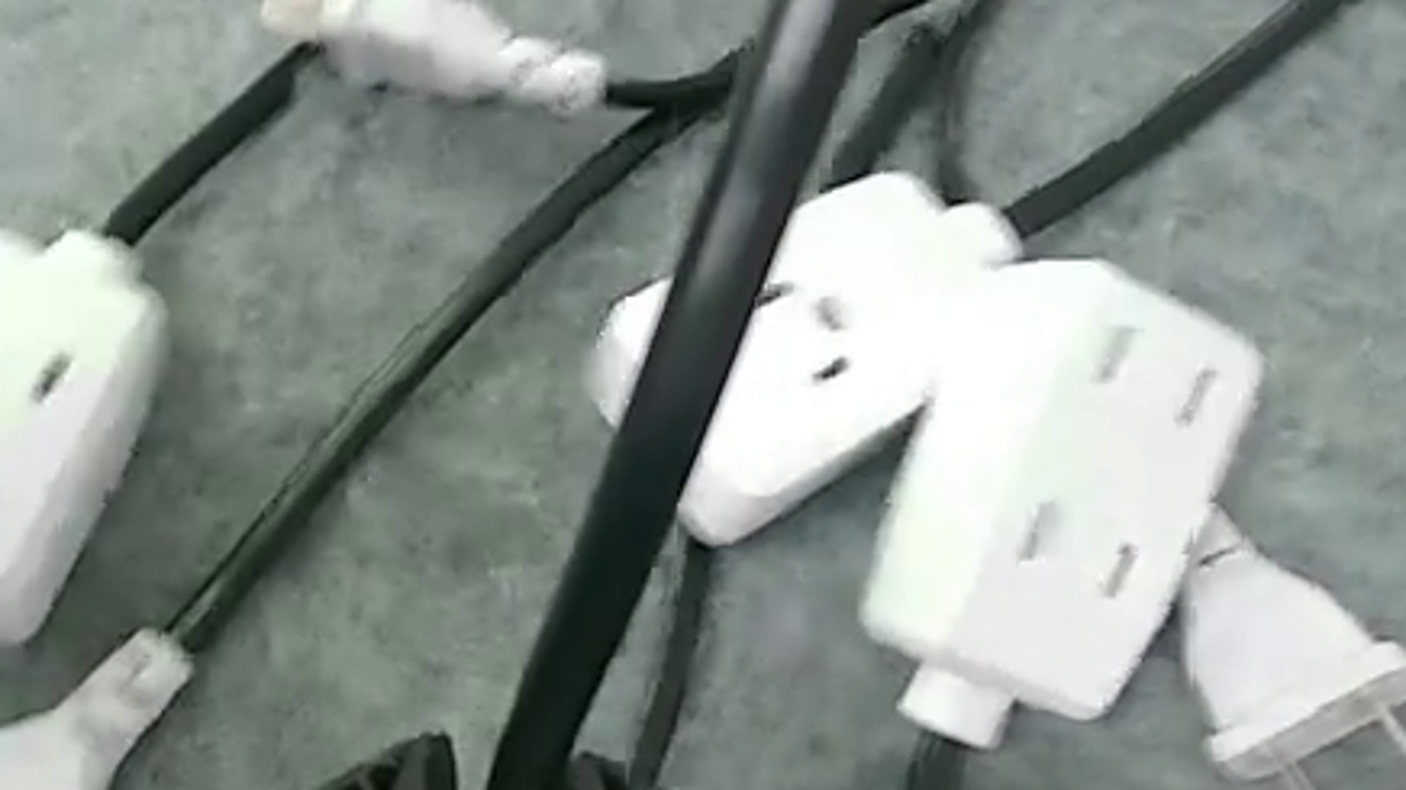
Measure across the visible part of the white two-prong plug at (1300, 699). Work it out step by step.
True span ≈ 2.3 cm
Opposite edges: (1238, 779), (1360, 625)
Apparent span = √((1360 - 1238)² + (779 - 625)²) = 196 px
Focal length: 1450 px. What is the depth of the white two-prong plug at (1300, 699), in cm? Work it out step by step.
Distance = focal length · true span / apparent span = 1450 · 2.3 / 196 = 17.0 cm
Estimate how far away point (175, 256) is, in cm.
22.4
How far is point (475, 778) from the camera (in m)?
0.187
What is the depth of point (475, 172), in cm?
22.5
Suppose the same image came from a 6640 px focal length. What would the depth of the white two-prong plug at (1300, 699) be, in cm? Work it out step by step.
Distance = focal length · true span / apparent span = 6640 · 2.3 / 196 = 77.9 cm
